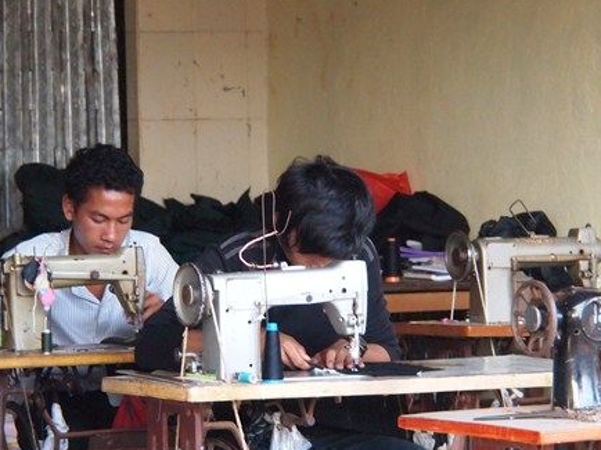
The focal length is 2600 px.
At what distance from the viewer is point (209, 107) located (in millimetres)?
12047

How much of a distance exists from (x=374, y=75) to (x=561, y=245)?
2.82m

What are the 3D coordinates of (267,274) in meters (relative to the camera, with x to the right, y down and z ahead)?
(-0.07, 0.11, 5.97)

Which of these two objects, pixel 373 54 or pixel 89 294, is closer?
pixel 89 294

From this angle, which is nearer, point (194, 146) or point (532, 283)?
point (532, 283)

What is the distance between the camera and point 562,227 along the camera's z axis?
29.5ft

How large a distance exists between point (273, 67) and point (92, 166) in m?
4.64

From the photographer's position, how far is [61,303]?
25.0 ft

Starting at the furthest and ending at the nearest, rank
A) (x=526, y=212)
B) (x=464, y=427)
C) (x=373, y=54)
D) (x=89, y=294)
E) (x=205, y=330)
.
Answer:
1. (x=373, y=54)
2. (x=526, y=212)
3. (x=89, y=294)
4. (x=205, y=330)
5. (x=464, y=427)

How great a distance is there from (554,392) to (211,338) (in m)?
1.15

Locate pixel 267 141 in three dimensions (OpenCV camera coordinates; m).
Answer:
(-0.15, -0.39, 12.24)

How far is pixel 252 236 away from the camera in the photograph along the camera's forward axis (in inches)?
260

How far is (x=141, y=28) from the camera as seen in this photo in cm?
1180

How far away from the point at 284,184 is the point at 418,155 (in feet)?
13.5

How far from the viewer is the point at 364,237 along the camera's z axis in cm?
644

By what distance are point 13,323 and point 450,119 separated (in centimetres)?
342

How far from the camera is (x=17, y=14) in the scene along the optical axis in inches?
463

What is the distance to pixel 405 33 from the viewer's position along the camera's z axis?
10.6 meters

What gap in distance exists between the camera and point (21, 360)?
6750 millimetres

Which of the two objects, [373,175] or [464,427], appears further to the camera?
[373,175]

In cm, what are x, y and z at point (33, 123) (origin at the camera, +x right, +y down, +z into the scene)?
(-121, -46, 1181)

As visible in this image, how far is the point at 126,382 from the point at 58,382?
1.38 meters

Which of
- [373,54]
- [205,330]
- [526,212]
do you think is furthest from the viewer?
[373,54]
